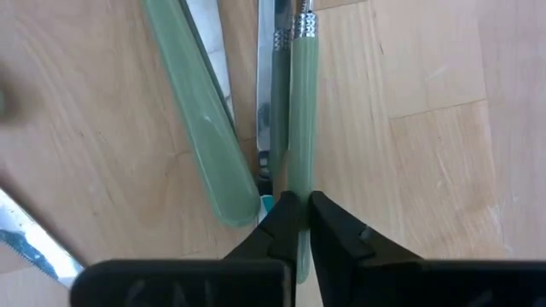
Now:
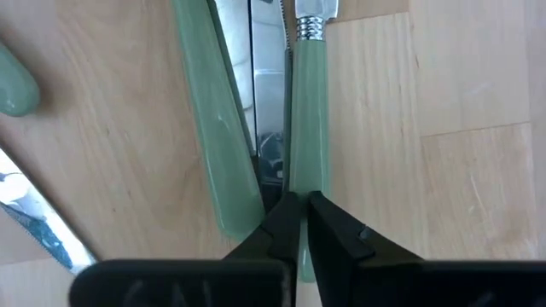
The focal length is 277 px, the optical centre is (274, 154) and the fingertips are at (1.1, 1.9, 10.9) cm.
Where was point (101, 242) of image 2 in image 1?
[84, 246]
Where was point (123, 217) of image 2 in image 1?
[105, 219]
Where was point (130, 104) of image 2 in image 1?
[103, 106]
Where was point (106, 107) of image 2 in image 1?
[78, 109]
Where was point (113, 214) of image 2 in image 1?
[94, 217]
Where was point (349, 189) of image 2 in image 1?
[325, 171]
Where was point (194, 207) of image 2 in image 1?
[177, 204]
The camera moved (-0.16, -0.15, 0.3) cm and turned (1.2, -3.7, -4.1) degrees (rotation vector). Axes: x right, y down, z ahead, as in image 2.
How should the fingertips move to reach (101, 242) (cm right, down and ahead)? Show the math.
Same point in image 1: (84, 246)
Lens distortion: small
Corrected for the turn = (84, 246) rotated by (-1.2, 3.7, 4.1) degrees = (102, 236)
Shift in y = 236 - 242 = -6 px, too small to triangulate
Depth by eye ~ 10.9 cm
Right of the camera = (x - centre x) * depth / focal length = (101 - 274) * 10.9 / 277 = -6.8 cm
Down from the camera = (y - centre y) * depth / focal length = (242 - 154) * 10.9 / 277 = 3.5 cm
From the fingertips = (right, down, depth) - fingertips = (-6.8, 3.5, 10.9) - (1.1, 1.9, 10.9) = (-7.9, 1.6, 0.0) cm
Between the fingers? no
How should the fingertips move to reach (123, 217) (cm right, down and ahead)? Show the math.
Same point in image 1: (105, 219)
Lens distortion: small
Corrected for the turn = (105, 219) rotated by (-1.2, 3.7, 4.1) degrees = (124, 211)
Shift in y = 211 - 217 = -6 px, too small to triangulate
Depth by eye ~ 10.6 cm
Right of the camera = (x - centre x) * depth / focal length = (123 - 274) * 10.6 / 277 = -5.8 cm
Down from the camera = (y - centre y) * depth / focal length = (217 - 154) * 10.6 / 277 = 2.4 cm
From the fingertips = (right, down, depth) - fingertips = (-5.8, 2.4, 10.6) - (1.1, 1.9, 10.9) = (-6.9, 0.5, -0.3) cm
Between the fingers? no
